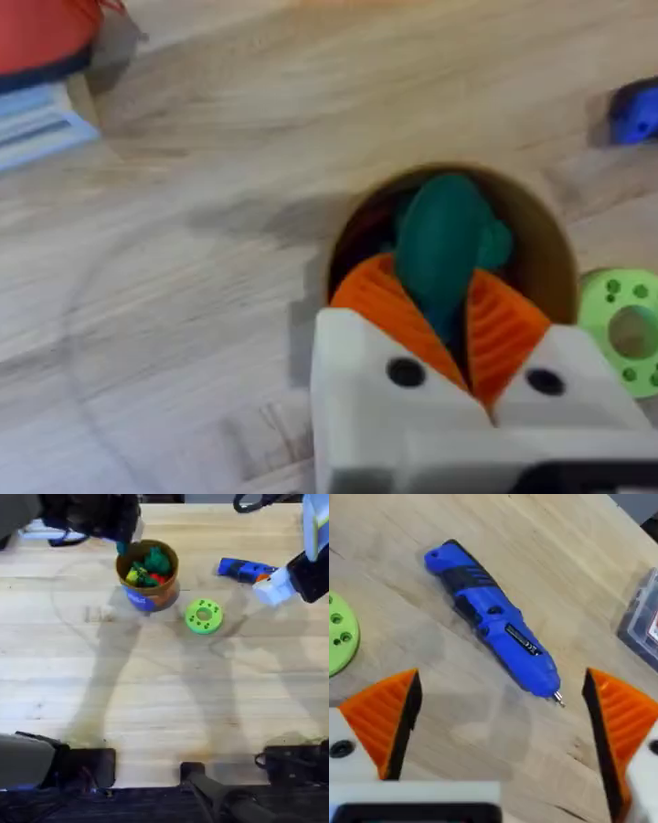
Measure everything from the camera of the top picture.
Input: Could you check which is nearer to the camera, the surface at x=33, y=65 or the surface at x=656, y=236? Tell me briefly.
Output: It's the surface at x=33, y=65.
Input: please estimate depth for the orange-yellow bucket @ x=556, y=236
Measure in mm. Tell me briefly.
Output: Roughly 280 mm.
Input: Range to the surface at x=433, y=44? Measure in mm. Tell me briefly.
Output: 389 mm from the camera.
